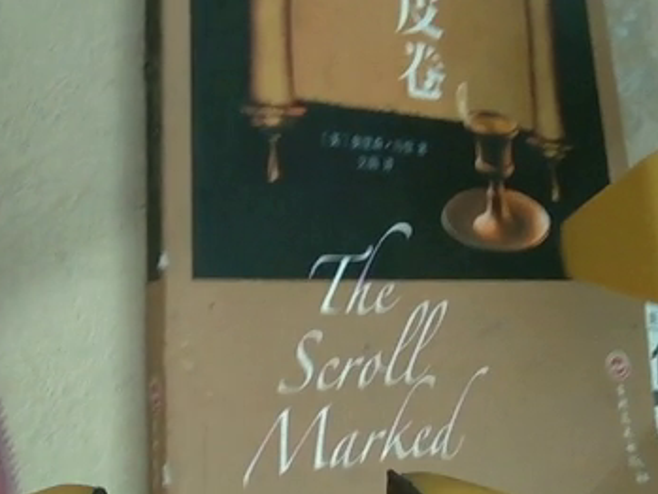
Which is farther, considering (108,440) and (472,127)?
(472,127)

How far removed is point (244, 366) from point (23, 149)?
66 millimetres

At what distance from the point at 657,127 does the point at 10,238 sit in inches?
9.49

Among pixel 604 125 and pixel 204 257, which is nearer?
pixel 204 257

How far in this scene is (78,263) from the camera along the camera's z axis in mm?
153

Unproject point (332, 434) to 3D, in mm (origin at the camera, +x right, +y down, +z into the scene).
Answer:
(1, 43, 170)

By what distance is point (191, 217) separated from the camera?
156mm

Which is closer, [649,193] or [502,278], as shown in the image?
[649,193]

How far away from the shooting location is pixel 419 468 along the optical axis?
18.2 centimetres

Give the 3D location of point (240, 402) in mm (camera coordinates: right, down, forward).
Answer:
(-19, 34, 158)

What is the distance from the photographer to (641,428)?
22.4 centimetres

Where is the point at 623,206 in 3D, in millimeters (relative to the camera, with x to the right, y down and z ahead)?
(65, -9, 174)

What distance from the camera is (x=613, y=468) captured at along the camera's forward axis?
21.5 centimetres

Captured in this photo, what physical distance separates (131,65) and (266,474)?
97 mm

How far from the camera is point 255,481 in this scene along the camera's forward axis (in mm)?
158

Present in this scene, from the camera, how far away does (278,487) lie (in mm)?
160

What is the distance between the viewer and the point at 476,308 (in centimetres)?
19.8

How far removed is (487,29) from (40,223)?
0.447 ft

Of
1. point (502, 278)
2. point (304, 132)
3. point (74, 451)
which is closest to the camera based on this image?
point (74, 451)

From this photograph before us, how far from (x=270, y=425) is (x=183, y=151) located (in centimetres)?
6.3

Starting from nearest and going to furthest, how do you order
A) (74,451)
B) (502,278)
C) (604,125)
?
(74,451), (502,278), (604,125)

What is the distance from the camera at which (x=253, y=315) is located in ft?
0.531

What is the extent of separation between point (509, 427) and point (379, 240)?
0.203 feet
